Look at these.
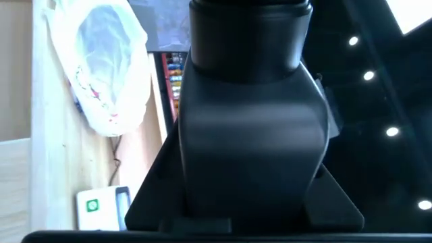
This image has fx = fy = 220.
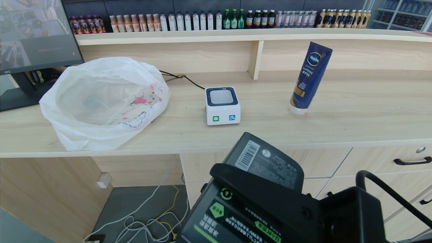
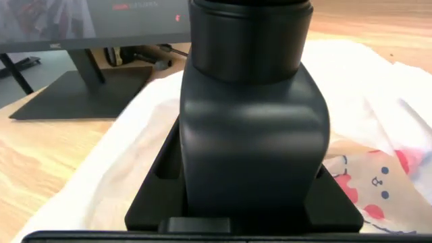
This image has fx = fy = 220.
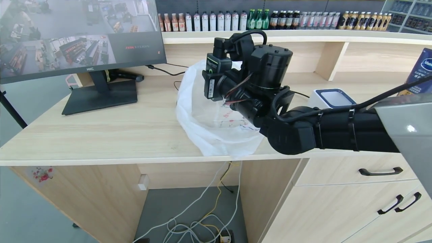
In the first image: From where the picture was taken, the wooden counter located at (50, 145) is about 30.7cm away.
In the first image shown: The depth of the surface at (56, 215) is 29.0cm.
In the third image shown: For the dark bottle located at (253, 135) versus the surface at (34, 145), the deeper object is the surface at (34, 145).
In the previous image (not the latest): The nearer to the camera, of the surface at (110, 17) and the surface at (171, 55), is the surface at (110, 17).
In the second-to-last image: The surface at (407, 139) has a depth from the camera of 20.2cm.
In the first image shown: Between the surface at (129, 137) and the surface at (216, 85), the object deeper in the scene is the surface at (129, 137).
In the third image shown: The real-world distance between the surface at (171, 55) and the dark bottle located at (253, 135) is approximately 52.8cm.
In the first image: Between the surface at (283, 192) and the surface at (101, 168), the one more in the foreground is the surface at (283, 192).
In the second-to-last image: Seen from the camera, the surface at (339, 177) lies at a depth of 24.0cm.
